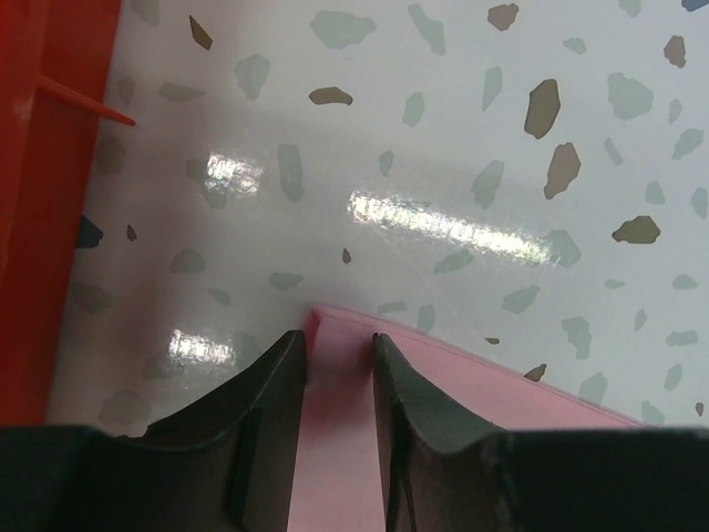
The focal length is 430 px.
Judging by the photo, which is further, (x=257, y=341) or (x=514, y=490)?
(x=257, y=341)

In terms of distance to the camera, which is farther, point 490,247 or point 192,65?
point 490,247

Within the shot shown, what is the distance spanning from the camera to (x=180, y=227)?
144 millimetres

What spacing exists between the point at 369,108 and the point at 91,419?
145mm

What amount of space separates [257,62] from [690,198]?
0.548ft

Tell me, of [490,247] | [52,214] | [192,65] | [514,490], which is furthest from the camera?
[490,247]

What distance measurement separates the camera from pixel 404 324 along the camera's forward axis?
0.520ft

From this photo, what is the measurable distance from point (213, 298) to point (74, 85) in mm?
73

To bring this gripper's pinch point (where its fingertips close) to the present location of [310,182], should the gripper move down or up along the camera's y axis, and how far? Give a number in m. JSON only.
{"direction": "up", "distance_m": 0.054}

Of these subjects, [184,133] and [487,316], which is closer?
[184,133]

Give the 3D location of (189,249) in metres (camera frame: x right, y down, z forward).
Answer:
(-0.058, -0.007, 0.146)

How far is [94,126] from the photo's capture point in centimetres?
13.2

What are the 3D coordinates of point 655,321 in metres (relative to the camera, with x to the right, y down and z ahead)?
(0.117, 0.021, 0.171)

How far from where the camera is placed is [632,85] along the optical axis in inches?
6.08

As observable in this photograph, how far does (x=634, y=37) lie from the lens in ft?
0.498

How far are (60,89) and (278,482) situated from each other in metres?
0.095

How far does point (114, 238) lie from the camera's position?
0.142 metres

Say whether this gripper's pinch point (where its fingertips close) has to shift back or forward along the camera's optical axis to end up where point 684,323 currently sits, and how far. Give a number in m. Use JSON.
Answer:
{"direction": "forward", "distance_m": 0.024}

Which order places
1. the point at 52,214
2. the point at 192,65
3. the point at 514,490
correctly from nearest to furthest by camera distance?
1. the point at 514,490
2. the point at 52,214
3. the point at 192,65

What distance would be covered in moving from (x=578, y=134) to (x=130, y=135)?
6.07 inches

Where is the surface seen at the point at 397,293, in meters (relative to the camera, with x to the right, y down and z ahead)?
(0.013, 0.008, 0.156)

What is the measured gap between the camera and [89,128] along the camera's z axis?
12.6 centimetres

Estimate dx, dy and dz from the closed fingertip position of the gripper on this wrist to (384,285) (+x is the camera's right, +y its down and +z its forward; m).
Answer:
(0.017, -0.019, 0.007)

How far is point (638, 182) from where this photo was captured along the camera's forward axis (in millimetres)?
160

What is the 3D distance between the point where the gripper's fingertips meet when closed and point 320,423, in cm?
3.6

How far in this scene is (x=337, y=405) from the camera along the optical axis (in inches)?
6.31

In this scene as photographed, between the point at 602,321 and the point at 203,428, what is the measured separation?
0.508 feet
